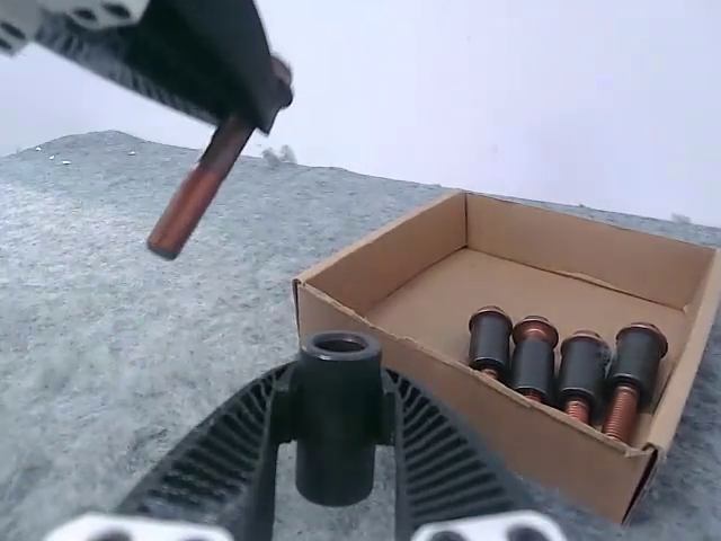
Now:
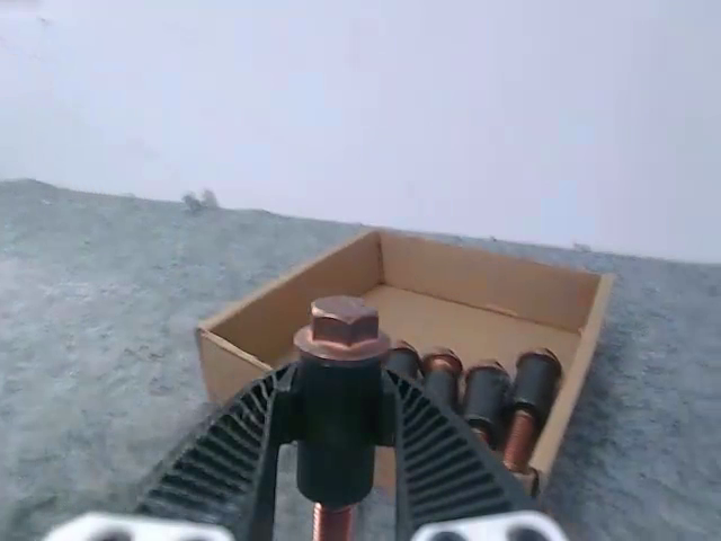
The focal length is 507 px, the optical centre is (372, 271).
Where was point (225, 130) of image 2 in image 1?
[307, 85]
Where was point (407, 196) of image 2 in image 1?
[490, 158]
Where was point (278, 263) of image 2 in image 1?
[359, 221]
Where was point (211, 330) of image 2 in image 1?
[307, 282]
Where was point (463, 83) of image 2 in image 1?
[563, 37]
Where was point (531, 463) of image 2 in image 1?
[648, 439]
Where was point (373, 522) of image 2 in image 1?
hidden
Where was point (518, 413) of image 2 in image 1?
[620, 387]
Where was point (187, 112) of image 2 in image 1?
hidden
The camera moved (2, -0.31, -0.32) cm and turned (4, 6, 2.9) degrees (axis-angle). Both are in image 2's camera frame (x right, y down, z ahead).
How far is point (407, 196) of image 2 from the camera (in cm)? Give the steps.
In image 1: (490, 158)
Lens distortion: small
Corrected for the turn = (490, 158) rotated by (-4, -6, -2.9) degrees = (429, 192)
Parallax in x = 429 - 407 = 22 px
Pixels from centre = 429 - 372 = 57 px
Depth = (focal length * move right - pixels from centre * move ahead) / parallax = (507 * 2 - 57 * (-0.32)) / 22 = (1014 - (-18.24)) / 22 = 1032.24 / 22 = 46.9 cm
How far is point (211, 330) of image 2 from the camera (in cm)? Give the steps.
In image 1: (307, 282)
Lens distortion: small
Corrected for the turn = (307, 282) rotated by (-4, -6, -2.9) degrees = (253, 323)
Parallax in x = 253 - 211 = 42 px
Pixels from centre = 253 - 372 = -119 px
Depth = (focal length * move right - pixels from centre * move ahead) / parallax = (507 * 2 - (-119) * (-0.32)) / 42 = (1014 - 38.08) / 42 = 975.92 / 42 = 23.2 cm
